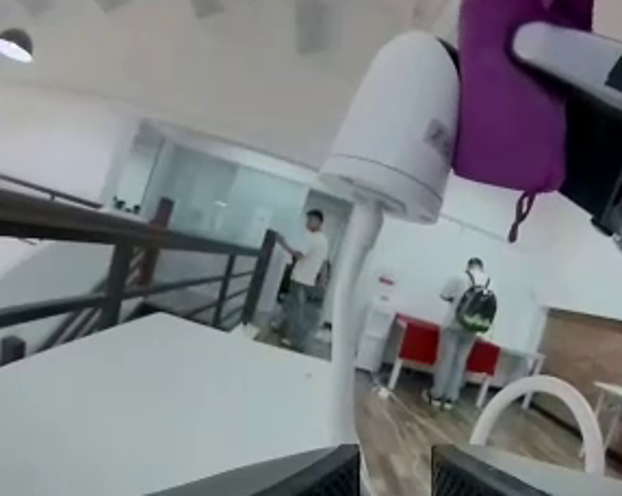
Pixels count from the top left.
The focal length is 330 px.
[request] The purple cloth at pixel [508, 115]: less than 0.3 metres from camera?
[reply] Yes.
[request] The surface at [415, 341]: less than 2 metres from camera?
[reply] No.
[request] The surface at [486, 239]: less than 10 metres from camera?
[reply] Yes.
